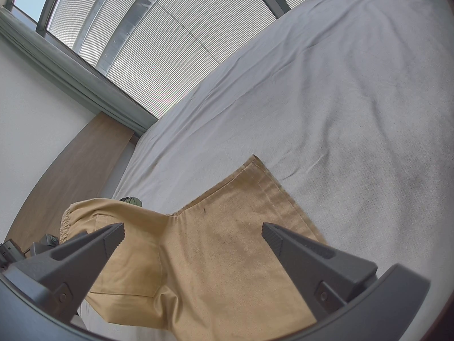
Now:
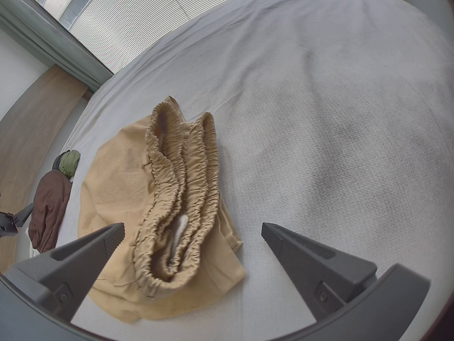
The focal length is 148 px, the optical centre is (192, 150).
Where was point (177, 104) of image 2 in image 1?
[262, 163]
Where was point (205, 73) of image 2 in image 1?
[280, 128]
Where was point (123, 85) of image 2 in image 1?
[178, 133]
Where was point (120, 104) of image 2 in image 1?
[182, 154]
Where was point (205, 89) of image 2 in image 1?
[288, 147]
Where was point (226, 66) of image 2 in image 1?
[301, 121]
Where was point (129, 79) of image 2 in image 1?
[183, 127]
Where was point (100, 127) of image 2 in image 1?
[162, 177]
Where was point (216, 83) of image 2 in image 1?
[298, 141]
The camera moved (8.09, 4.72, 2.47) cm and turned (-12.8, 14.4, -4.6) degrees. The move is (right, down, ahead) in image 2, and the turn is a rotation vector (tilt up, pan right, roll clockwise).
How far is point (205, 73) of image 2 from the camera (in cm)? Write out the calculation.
Same point in image 1: (280, 128)
Lens distortion: too large to triangulate
Estimated depth ≈ 24.3 cm
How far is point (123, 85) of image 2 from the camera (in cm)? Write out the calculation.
Same point in image 1: (178, 133)
Lens distortion: too large to triangulate
Estimated depth ≈ 56.1 cm
